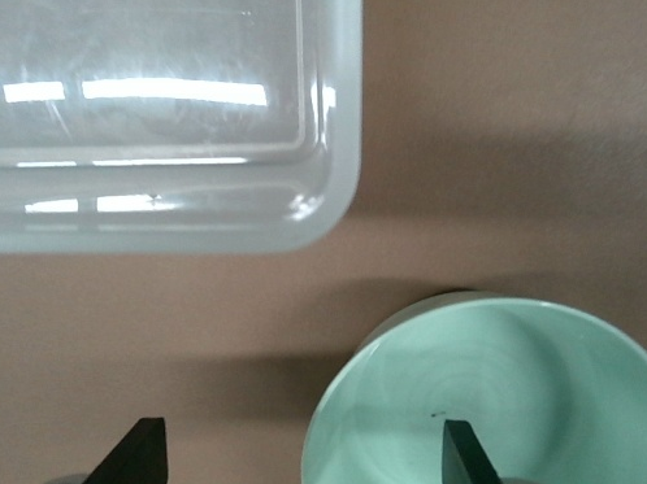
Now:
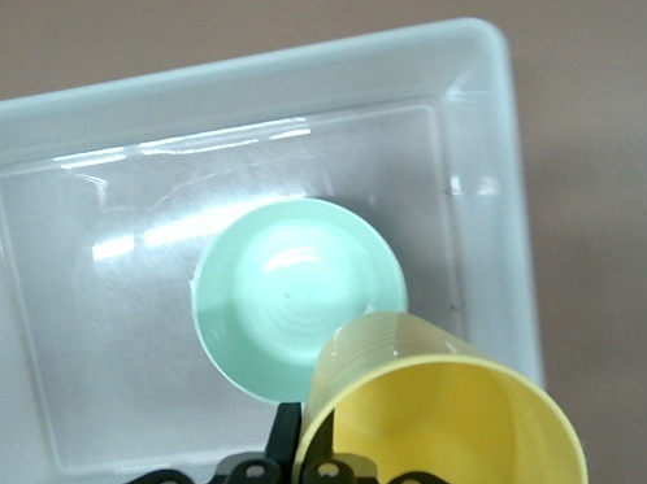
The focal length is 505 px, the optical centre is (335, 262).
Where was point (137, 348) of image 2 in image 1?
out of view
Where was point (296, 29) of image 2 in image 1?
out of view
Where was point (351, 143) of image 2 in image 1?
out of view
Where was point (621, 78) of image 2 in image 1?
out of view
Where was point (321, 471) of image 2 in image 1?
on the gripper
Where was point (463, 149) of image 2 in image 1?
out of view
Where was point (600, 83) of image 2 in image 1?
out of view
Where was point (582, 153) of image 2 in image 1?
out of view
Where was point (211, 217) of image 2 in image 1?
out of view
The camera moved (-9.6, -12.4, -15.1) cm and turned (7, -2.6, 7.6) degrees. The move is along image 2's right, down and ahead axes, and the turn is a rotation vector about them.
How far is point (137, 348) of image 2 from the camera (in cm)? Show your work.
Same point in image 1: out of view, so can't triangulate
Depth ~ 33.4 cm
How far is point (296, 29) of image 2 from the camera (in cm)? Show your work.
Same point in image 1: out of view, so can't triangulate
Depth ~ 30.9 cm
